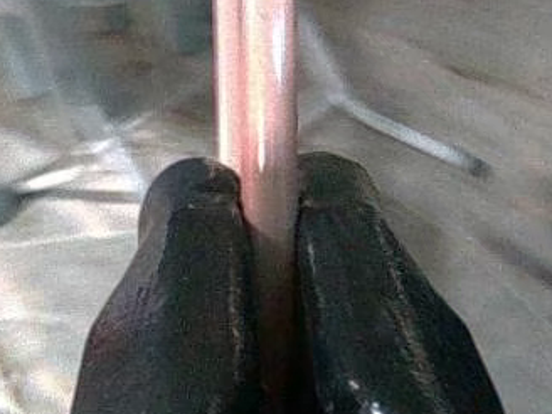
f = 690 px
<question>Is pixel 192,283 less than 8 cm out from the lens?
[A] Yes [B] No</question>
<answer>[A]</answer>
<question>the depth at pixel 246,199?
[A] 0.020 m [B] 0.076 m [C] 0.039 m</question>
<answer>[B]</answer>
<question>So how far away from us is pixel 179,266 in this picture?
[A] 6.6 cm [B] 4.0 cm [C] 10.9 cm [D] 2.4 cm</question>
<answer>[A]</answer>
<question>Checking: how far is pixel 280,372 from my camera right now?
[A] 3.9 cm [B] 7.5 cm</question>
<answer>[B]</answer>
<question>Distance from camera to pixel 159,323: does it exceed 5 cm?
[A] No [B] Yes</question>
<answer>[B]</answer>
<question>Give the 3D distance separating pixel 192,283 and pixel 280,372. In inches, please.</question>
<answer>0.7 in</answer>
